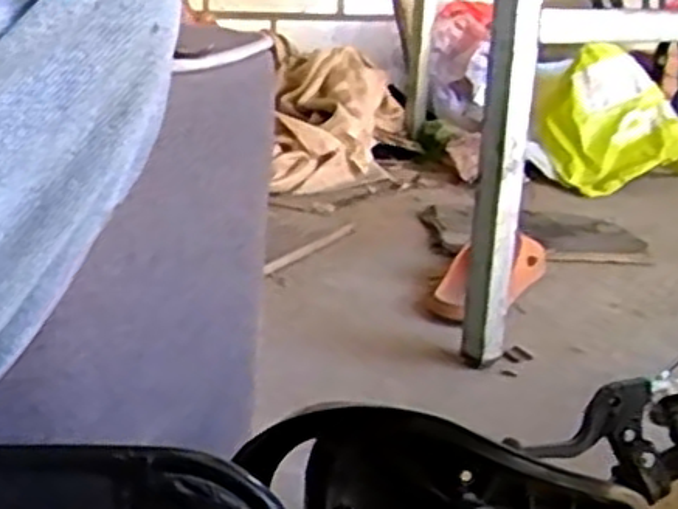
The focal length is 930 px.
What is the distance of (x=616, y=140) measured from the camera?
4.754 ft

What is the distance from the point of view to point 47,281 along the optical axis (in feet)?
1.108

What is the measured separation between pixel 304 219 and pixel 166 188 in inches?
29.68

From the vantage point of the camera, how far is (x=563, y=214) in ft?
4.354

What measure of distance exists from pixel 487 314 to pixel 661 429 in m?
0.240

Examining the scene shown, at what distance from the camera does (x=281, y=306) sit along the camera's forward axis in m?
1.020

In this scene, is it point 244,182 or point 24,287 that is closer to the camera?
point 24,287

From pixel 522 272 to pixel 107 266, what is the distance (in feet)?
2.156

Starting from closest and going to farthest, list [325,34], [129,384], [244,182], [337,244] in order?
[129,384], [244,182], [337,244], [325,34]

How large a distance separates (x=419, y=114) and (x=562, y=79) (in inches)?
10.73

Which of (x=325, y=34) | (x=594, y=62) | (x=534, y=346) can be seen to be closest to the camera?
(x=534, y=346)

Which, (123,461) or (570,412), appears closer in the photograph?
(123,461)

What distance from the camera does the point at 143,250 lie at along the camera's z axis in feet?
1.604

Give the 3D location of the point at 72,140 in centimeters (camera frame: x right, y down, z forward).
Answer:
(-8.8, -3.8, 30.5)

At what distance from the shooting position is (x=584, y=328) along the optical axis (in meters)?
0.954

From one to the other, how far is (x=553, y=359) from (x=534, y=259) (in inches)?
7.16

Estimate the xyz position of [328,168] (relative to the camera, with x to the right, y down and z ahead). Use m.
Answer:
(-0.016, -0.126, 1.368)

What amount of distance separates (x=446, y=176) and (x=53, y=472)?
112.0 centimetres

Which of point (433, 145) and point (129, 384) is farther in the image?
point (433, 145)

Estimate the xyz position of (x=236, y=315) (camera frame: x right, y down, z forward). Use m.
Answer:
(-0.065, 0.039, 0.594)

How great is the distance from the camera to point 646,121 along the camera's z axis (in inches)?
57.28

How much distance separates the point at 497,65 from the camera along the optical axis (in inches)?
29.71

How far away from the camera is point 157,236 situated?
19.47 inches
